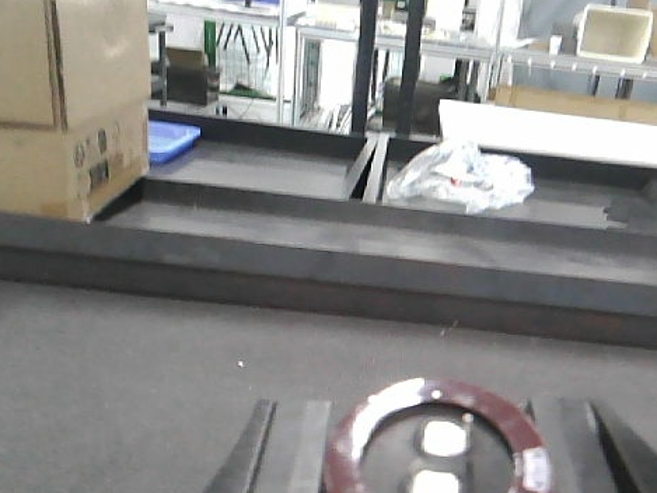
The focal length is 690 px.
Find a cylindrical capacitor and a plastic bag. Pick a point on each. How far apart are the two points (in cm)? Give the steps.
Cylindrical capacitor: pixel (439, 476), depth ≈ 9.1 cm
Plastic bag: pixel (451, 172), depth ≈ 146.6 cm
Gap in the image plane ≈ 22.4 cm
Depth gap = 146.6 - 9.1 = 137.5 cm
Distance = √(gap in the image plane² + depth gap²) = √(22.4² + 137.5²) = 139.3 cm
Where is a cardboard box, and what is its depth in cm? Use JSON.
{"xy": [62, 39], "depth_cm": 69.3}
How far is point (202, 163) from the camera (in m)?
1.532
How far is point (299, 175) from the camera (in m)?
1.514
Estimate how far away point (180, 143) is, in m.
1.549
